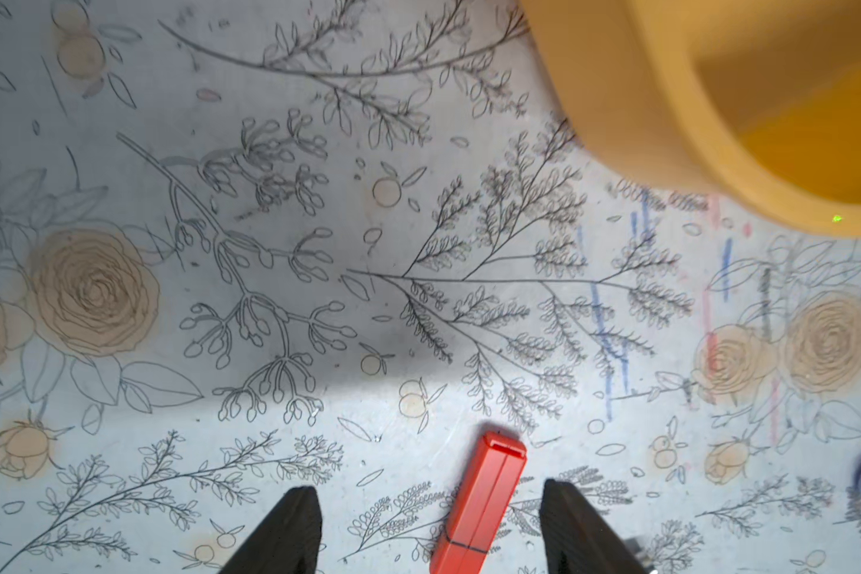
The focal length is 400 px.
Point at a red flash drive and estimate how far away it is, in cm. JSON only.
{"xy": [475, 514], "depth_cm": 14.3}
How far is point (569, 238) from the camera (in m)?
0.14
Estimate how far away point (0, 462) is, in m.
0.13
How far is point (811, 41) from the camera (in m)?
0.13
